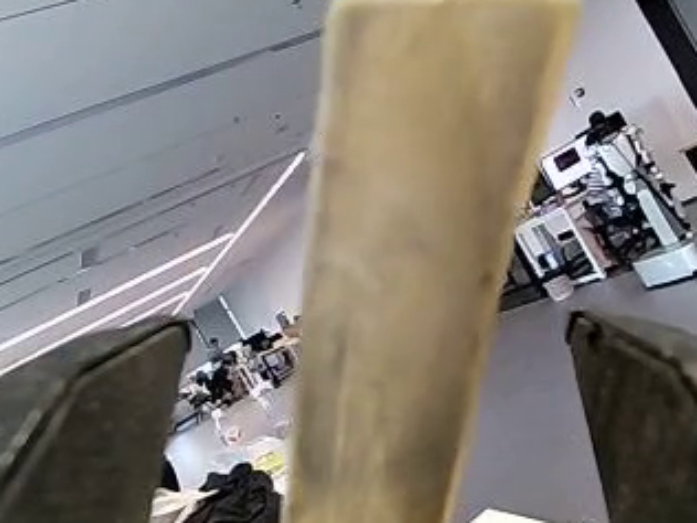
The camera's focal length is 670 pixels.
How far away from the viewer does pixel (162,363) sit? In metres, please. Reply in plain English.
Its depth is about 0.094 metres.
What's the depth of pixel (477,283) in this frame? In metres, please. Reply in plain English.
Somewhere near 0.081 metres.
Estimate the camera's range to pixel (148,387). In metres, please. Reply in plain English.
About 0.090 metres.
Distance of pixel (457,45) relative to pixel (426,206)? In metres, please. Reply in plain English.
It's about 0.019 metres.
Does the gap between the lens and pixel (340,67) exceed 0.03 metres? Return a boolean.
true
What distance is pixel (603,376) from the camera at? In metres, please. Reply in plain English.
0.088 metres.
